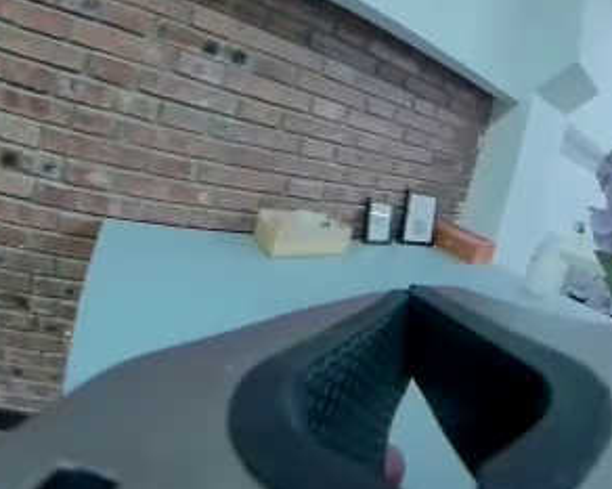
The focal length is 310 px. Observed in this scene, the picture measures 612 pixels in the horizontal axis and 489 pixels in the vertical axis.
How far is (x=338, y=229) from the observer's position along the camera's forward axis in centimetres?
88.4

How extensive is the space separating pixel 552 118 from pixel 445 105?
600mm

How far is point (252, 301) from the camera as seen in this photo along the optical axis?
0.642m

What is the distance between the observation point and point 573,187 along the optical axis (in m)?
1.863

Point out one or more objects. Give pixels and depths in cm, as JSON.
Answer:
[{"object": "small tan box", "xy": [298, 234], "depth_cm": 82.6}]

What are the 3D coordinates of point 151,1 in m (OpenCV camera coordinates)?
(-0.386, -0.493, 0.575)

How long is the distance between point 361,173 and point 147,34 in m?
0.709

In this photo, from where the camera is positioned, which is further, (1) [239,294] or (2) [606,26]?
(2) [606,26]

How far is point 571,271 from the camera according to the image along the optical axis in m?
2.178

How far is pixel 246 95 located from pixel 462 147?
2.911 ft

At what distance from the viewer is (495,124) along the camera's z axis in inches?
44.47

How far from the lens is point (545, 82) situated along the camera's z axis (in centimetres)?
89.4

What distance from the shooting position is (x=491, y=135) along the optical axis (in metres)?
1.154

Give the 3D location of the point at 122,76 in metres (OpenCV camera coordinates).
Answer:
(-0.432, -0.331, 0.637)

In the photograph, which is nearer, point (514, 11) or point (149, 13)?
point (149, 13)

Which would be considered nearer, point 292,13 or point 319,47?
point 292,13

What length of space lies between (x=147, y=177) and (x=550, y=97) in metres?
1.503

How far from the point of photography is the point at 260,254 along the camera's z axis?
825 millimetres
